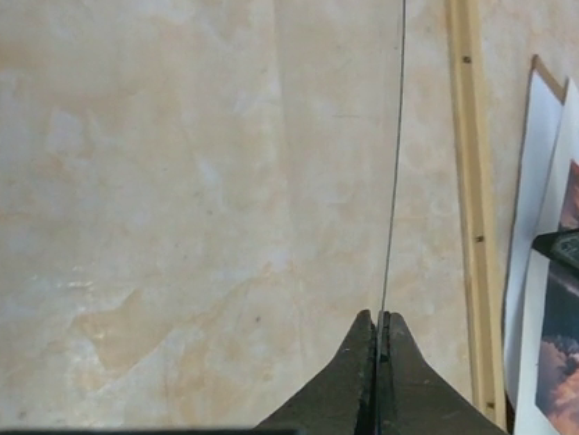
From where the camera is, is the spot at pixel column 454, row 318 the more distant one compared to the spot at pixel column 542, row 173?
No
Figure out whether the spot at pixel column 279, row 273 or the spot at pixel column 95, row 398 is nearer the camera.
The spot at pixel column 95, row 398
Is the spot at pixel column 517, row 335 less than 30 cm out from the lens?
No
